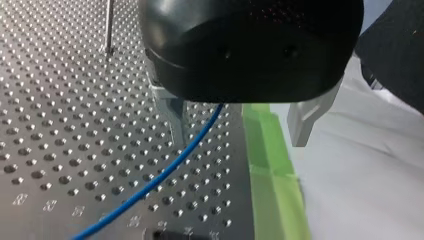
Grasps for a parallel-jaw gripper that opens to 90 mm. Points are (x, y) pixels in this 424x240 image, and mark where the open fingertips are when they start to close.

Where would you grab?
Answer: [[151, 171], [177, 193]]

